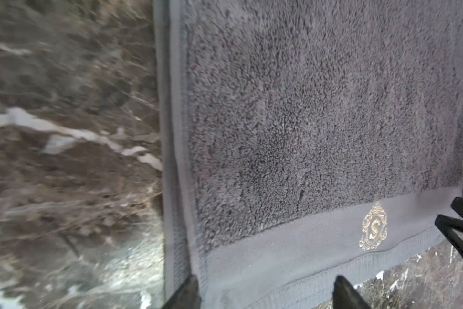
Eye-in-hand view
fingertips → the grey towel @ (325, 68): 15 centimetres
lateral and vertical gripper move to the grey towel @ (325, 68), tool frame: 5 centimetres right; 7 centimetres up
